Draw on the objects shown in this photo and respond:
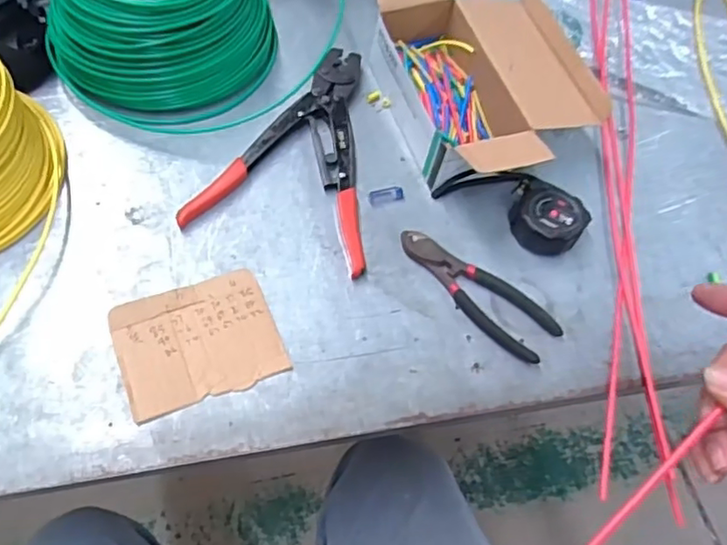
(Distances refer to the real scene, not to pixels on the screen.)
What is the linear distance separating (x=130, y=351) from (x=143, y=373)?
0.90 inches

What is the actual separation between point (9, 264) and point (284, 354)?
10.27 inches

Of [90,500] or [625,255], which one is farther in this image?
[90,500]

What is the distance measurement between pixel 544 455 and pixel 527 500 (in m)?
0.087

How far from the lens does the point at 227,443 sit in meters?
0.472

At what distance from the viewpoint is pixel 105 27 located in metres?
0.587

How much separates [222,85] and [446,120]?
0.780 ft

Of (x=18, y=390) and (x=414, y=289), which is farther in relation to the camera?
(x=414, y=289)

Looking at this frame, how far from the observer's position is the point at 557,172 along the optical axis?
2.120 ft

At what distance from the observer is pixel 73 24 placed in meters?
0.581

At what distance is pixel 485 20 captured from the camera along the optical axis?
2.111 feet

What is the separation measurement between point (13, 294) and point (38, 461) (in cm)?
15.1

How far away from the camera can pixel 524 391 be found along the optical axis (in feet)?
1.722

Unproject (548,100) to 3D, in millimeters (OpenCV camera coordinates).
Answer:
(170, -160, 596)

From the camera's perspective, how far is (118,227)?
0.550 m

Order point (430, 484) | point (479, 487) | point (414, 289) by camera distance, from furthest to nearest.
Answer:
1. point (479, 487)
2. point (430, 484)
3. point (414, 289)

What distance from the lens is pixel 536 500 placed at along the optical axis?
1.097 metres

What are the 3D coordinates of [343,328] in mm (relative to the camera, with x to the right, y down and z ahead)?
(-18, 49, 531)

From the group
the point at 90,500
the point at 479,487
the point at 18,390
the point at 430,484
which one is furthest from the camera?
the point at 479,487

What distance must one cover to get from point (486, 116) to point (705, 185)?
0.226m

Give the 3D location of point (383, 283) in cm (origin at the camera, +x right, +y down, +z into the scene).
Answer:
(1.7, 1.0, 55.6)

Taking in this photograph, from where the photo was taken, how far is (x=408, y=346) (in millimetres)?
526

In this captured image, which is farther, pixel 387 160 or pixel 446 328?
pixel 387 160
